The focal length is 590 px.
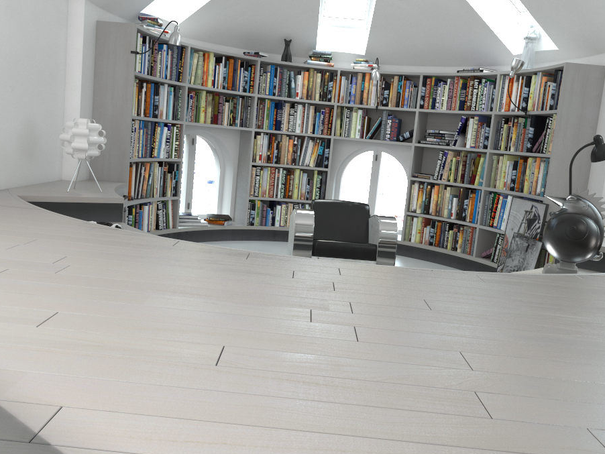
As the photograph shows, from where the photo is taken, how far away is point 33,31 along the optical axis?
4197mm

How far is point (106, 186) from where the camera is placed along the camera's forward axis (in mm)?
4787

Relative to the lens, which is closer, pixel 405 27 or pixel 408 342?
pixel 408 342

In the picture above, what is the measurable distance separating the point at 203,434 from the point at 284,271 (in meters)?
1.32

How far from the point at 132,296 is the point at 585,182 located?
178 inches

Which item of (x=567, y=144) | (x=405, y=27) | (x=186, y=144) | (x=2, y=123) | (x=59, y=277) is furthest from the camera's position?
(x=186, y=144)

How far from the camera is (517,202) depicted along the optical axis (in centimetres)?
558

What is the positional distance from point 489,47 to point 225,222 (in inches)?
132

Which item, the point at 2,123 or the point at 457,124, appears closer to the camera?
the point at 2,123

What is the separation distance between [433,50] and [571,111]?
196 centimetres

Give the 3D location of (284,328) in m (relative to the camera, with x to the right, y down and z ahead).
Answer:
(-0.05, 0.28, 1.66)

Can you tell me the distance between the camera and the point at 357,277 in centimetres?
237

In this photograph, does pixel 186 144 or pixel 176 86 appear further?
pixel 186 144

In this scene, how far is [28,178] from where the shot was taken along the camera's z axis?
4.34 meters

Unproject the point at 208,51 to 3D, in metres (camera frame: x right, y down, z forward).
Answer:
(-0.98, -1.84, 6.19)

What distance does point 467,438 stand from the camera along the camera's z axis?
1123 mm

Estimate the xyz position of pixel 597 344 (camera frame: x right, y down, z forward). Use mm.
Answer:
(879, 349, 1793)

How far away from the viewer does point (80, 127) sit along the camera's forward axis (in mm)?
4176

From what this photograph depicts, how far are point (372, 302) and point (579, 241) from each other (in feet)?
6.70

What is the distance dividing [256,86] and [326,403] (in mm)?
5711

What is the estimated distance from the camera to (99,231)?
2.82 meters

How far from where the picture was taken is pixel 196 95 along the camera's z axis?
20.4ft

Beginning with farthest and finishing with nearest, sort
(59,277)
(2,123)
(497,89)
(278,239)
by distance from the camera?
(278,239), (497,89), (2,123), (59,277)
